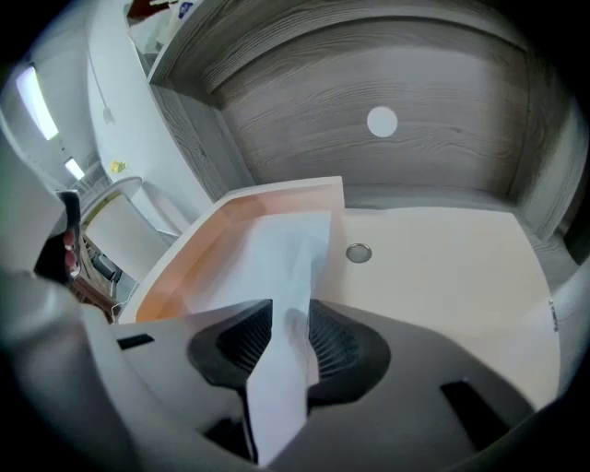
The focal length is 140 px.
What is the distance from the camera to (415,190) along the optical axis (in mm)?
197

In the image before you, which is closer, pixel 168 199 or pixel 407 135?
pixel 407 135

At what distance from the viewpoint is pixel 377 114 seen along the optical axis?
15.8 cm

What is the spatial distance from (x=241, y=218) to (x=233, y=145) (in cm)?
19.0

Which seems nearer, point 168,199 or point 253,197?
point 253,197

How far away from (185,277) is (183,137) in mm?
244

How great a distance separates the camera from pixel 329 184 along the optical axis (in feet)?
0.57

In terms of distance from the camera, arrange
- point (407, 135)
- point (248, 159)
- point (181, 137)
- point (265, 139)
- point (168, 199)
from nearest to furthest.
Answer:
point (407, 135) < point (181, 137) < point (265, 139) < point (248, 159) < point (168, 199)

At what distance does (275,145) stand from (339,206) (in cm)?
19.2

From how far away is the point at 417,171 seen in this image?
0.621 ft

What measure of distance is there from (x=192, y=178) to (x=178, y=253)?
0.16 metres

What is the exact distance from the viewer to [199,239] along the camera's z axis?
18.6 cm

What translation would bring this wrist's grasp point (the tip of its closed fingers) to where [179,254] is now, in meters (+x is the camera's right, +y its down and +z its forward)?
(-0.150, -0.023, 0.051)

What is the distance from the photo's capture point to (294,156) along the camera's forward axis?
0.878ft

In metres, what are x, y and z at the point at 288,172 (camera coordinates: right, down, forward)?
(-0.014, -0.137, 0.302)

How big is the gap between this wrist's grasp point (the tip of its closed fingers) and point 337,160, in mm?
250

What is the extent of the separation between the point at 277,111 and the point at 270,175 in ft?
0.48

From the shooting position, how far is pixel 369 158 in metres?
0.21

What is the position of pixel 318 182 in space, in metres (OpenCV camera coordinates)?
(0.033, -0.070, 0.182)

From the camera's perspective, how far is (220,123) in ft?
0.79

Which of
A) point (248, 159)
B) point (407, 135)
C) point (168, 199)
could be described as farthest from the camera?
point (168, 199)

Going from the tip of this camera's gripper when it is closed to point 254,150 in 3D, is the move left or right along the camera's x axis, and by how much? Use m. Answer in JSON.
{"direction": "left", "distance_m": 0.084}

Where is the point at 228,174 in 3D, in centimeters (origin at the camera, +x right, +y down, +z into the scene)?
(-14.9, -13.2, 28.4)

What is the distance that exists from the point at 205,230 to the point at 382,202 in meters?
0.29

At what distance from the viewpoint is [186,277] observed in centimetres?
16.9

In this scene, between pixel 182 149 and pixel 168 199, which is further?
pixel 168 199
